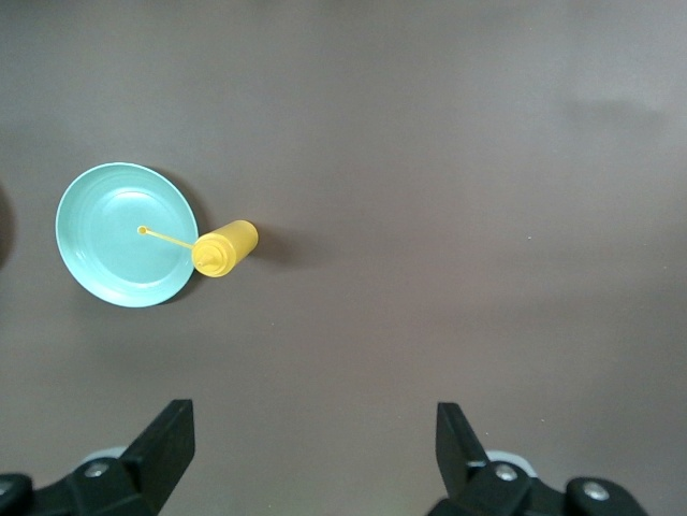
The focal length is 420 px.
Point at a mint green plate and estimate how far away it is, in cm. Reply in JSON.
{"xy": [127, 268], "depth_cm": 58.8}
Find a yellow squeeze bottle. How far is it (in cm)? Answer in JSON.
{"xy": [225, 246], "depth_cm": 44.0}
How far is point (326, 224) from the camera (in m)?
0.572
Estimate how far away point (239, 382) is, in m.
0.626
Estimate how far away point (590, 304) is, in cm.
58.4
